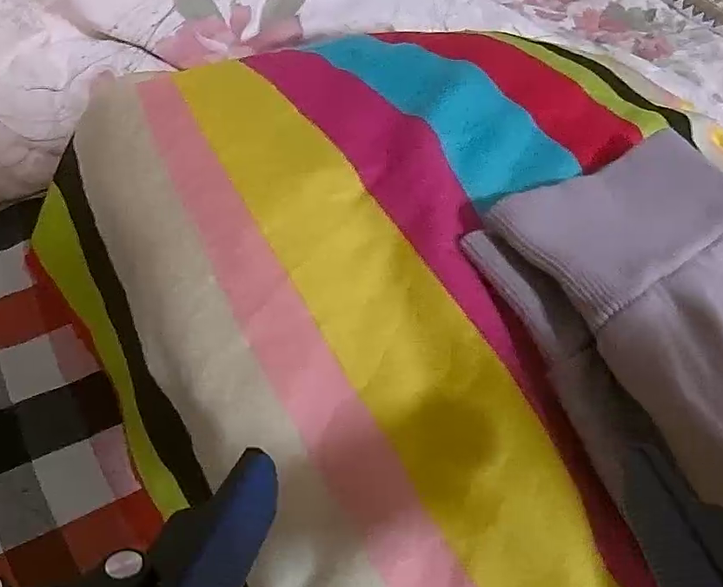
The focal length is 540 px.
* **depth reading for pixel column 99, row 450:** 27 centimetres
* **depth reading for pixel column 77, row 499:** 25 centimetres
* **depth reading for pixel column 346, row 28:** 44 centimetres
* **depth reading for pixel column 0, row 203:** 33 centimetres
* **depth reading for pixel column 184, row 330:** 18 centimetres
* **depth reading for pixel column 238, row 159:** 22 centimetres
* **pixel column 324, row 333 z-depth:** 17 centimetres
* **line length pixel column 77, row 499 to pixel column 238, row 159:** 20 centimetres
